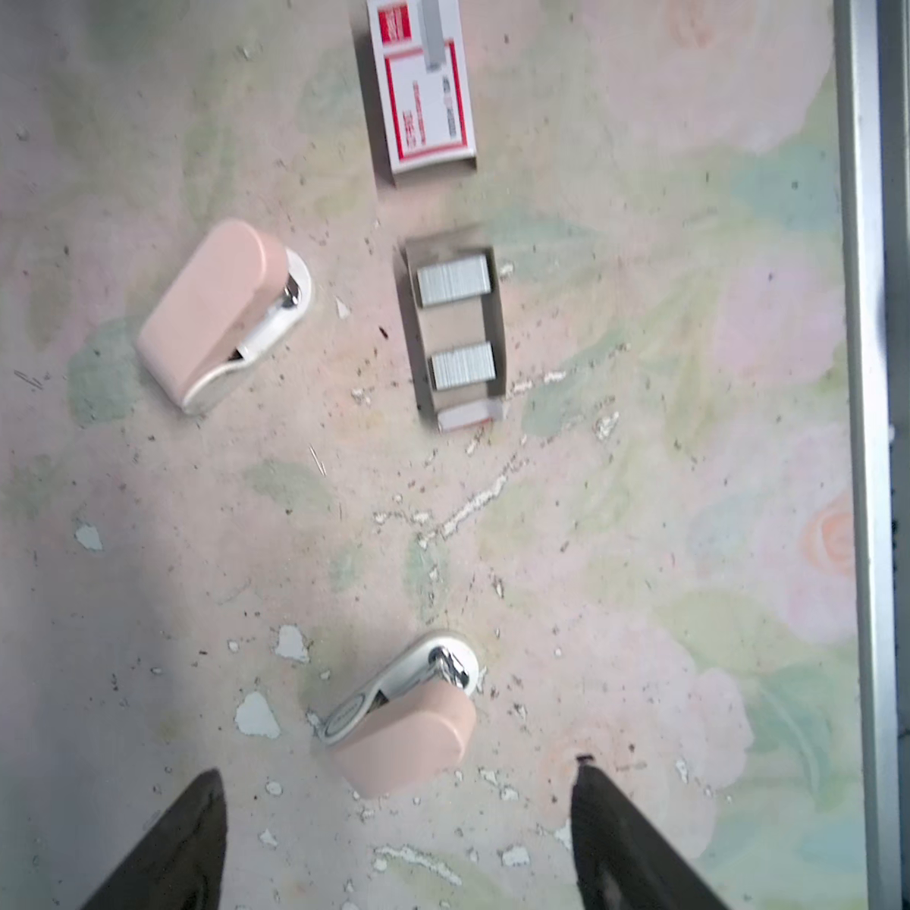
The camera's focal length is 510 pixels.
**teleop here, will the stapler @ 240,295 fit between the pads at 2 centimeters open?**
no

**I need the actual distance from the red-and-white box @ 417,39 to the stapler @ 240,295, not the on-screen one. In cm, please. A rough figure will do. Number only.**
10

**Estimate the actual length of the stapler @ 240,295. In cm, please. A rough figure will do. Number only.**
6

